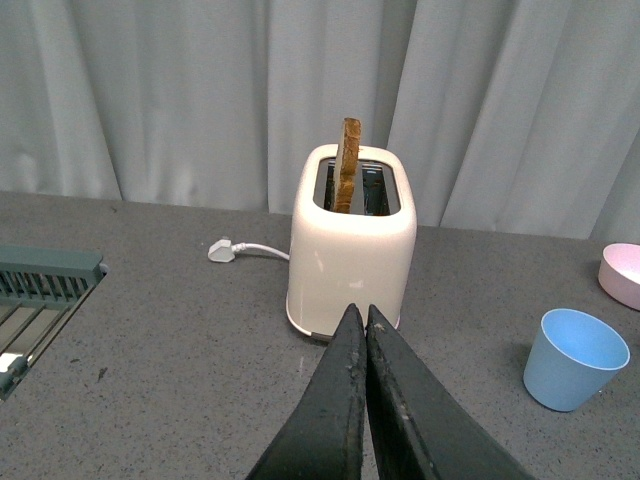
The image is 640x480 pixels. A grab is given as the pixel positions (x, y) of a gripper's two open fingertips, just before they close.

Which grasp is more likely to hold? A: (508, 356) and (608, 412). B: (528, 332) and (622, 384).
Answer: B

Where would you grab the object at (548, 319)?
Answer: [[527, 332], [622, 386]]

